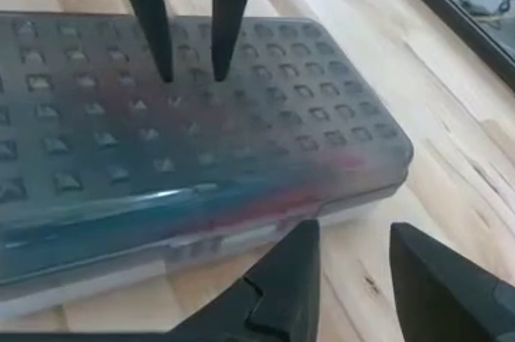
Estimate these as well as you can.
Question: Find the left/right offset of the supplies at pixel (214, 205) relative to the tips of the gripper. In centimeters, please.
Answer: left: 4.9 cm

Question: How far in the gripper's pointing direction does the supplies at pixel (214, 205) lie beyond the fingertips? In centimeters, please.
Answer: 6.8 cm

